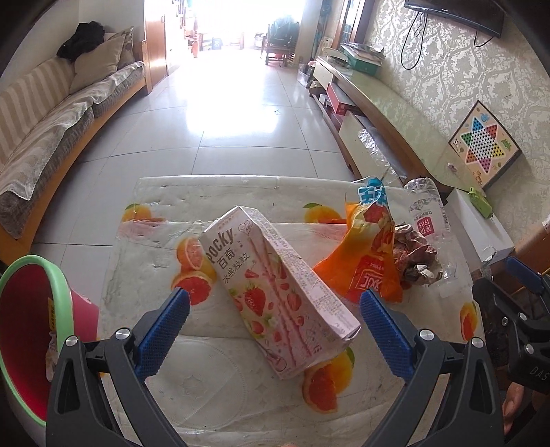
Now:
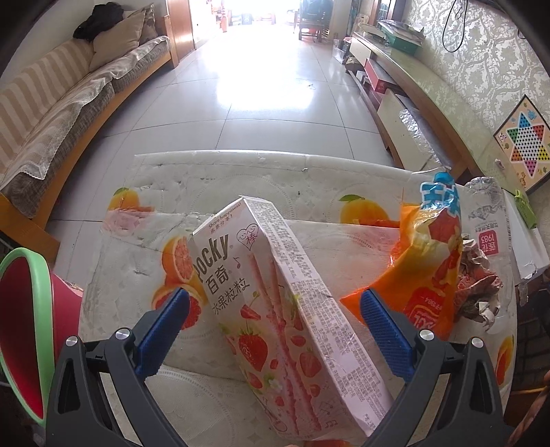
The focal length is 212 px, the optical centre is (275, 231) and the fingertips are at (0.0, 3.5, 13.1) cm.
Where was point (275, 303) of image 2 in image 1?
[267, 265]
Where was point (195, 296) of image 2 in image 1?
[205, 278]
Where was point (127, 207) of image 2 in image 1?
[140, 218]
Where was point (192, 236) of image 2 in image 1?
[204, 233]
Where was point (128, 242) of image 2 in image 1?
[144, 245]
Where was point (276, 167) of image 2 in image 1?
[256, 187]
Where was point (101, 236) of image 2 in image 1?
[118, 243]
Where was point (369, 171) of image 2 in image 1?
[325, 185]
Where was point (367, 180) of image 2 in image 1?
[324, 192]
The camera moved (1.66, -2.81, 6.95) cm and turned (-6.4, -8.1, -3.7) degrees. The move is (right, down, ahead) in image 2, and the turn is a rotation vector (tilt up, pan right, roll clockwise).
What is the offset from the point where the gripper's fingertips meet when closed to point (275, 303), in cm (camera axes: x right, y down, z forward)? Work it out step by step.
Match in image 1: (267, 265)
Lens distortion: small
Without the rotation = (267, 265) rotated by (6.4, 8.1, 3.7) degrees = (296, 241)
Parallax in y = 241 - 303 = -62 px
Pixels from centre = 241 - 231 = 10 px
Depth = (focal length * move down - pixels from centre * move ahead) / parallax = (212 * (-2.81) - 10 * 6.95) / (-62) = (-595.72 - 69.5) / (-62) = -665.22 / (-62) = 10.7 cm
Right of the camera ≈ 0.0 cm
Down from the camera ≈ 3.8 cm
Offset = (right, down, depth) - fingertips = (0.0, 3.8, 10.7) - (0.0, 3.5, 13.1) = (0.0, 0.3, -2.4) cm
Would closing now pinch that exact spot? yes
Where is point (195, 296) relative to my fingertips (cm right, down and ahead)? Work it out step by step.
Match in image 1: (205, 278)
Lens distortion: small
Without the rotation = (205, 278) rotated by (6.4, 8.1, 3.7) degrees = (236, 249)
Parallax in y = 249 - 296 = -47 px
Pixels from centre = 249 - 231 = 18 px
Depth = (focal length * move down - pixels from centre * move ahead) / parallax = (212 * (-2.81) - 18 * 6.95) / (-47) = (-595.72 - 125.1) / (-47) = -720.82 / (-47) = 15.3 cm
Right of the camera ≈ -6.3 cm
Down from the camera ≈ 5.1 cm
Offset = (right, down, depth) - fingertips = (-6.3, 5.1, 15.3) - (0.0, 3.5, 13.1) = (-6.3, 1.6, 2.2) cm
Would closing now pinch that exact spot? no
